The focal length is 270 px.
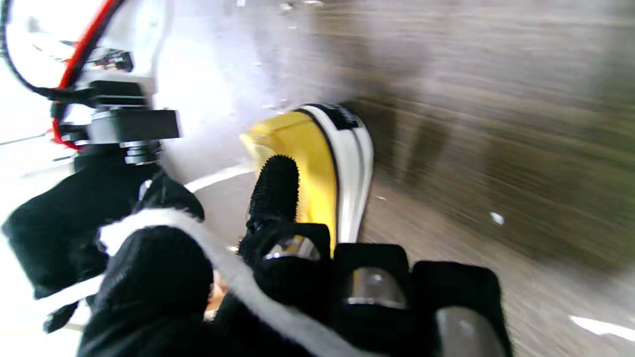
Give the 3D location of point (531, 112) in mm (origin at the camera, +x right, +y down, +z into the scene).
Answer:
(84, -30, 100)

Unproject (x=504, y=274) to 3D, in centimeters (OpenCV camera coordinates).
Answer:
(9.5, 3.9, 13.0)

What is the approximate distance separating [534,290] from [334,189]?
0.346ft

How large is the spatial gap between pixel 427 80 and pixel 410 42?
0.78 inches

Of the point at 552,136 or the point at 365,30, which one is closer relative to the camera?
the point at 552,136

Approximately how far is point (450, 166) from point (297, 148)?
0.08m

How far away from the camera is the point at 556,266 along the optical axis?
0.11 metres

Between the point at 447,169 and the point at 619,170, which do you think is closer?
the point at 619,170

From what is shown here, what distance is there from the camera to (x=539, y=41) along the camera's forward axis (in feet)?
0.30

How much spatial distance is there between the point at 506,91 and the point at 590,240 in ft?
0.21

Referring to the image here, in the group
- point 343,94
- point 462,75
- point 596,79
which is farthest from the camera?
point 343,94

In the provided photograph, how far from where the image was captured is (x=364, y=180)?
0.17 meters

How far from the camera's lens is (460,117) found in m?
0.12

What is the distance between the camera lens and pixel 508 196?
117mm

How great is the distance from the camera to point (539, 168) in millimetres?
105

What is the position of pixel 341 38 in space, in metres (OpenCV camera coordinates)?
(0.020, -0.092, 0.160)

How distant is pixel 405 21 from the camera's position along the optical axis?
0.13 meters

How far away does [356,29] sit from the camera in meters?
0.15

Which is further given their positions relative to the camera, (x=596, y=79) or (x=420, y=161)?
(x=420, y=161)

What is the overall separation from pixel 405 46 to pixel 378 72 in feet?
0.07

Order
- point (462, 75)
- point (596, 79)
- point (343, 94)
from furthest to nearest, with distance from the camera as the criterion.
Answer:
1. point (343, 94)
2. point (462, 75)
3. point (596, 79)

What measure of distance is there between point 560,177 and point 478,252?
53 millimetres

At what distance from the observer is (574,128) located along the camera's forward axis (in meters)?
0.09
